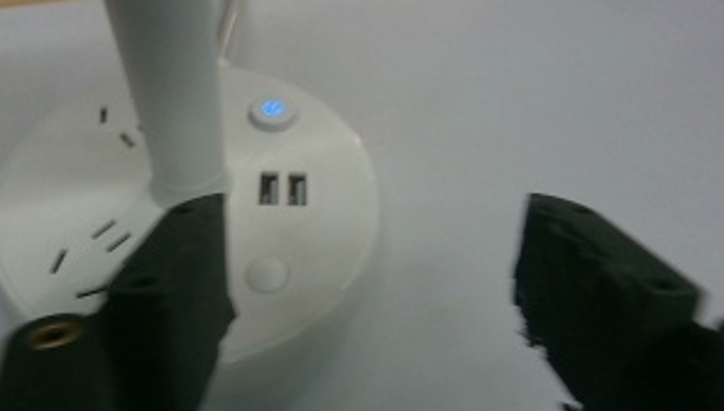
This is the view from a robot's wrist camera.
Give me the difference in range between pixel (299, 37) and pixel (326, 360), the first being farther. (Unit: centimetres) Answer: Along the depth axis, pixel (299, 37) lies beyond pixel (326, 360) by 9.3 cm.
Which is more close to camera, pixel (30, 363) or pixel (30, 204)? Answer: Of pixel (30, 204) and pixel (30, 363), the one nearer the lens is pixel (30, 363).
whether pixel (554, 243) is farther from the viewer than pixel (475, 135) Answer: no
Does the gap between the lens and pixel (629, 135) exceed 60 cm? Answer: no
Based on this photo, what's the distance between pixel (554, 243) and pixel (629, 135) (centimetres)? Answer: A string stretched from pixel (554, 243) to pixel (629, 135) would measure 18.3 cm.
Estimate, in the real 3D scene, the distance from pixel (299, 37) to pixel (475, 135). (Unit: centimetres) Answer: The vector from pixel (299, 37) to pixel (475, 135) has a length of 9.7 cm.
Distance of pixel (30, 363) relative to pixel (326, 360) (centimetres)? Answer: The direct distance between pixel (326, 360) and pixel (30, 363) works out to 11.0 cm.
